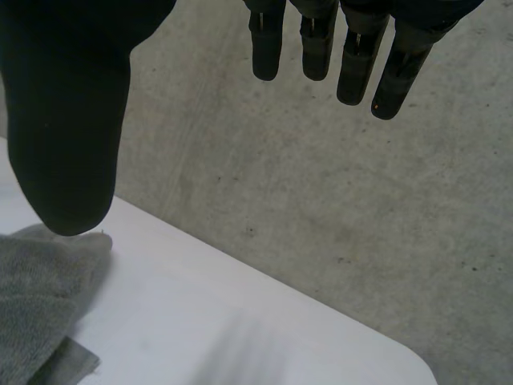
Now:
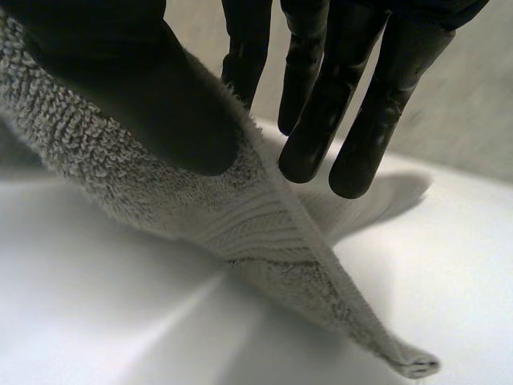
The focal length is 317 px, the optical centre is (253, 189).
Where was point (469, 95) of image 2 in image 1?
[288, 224]
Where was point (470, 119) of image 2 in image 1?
[288, 241]
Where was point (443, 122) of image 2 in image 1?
[270, 240]
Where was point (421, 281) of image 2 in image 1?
out of view
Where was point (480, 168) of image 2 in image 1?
[292, 280]
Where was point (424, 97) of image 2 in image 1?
[259, 218]
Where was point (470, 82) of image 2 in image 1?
[289, 215]
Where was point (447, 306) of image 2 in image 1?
out of view
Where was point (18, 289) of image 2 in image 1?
out of view
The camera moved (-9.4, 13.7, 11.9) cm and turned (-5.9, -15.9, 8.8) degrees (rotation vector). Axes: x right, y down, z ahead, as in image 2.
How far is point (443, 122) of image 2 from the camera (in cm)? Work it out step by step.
Same point in image 1: (270, 240)
Lens distortion: small
Without the rotation = (270, 240) rotated by (5.9, 15.9, -8.8) degrees = (367, 199)
Disparity in y = 199 - 122 = 77 px
Pixels from centre = 199 - 189 = 10 px
Depth = (focal length * move down - pixels from centre * move ahead) / disparity = (317 * 13.7 - 10 * 11.9) / 77 = (4342.9 - 119) / 77 = 4223.9 / 77 = 54.9 cm
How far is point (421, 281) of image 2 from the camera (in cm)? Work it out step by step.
Same point in image 1: out of view, so can't triangulate
Depth by eye: about 29.0 cm
